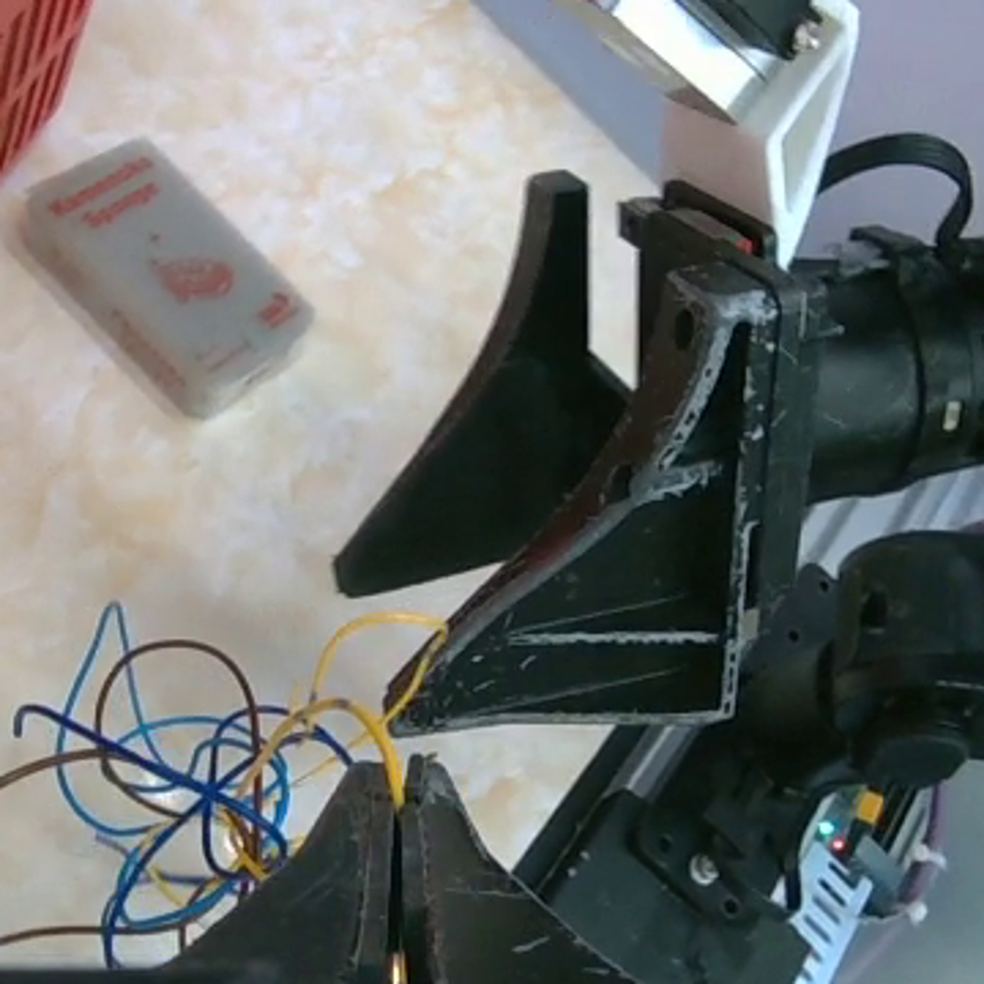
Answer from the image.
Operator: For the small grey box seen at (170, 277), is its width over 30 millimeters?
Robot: Yep
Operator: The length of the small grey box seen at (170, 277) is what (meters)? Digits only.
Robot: 0.117
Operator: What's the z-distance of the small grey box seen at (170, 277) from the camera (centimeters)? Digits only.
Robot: 43.8
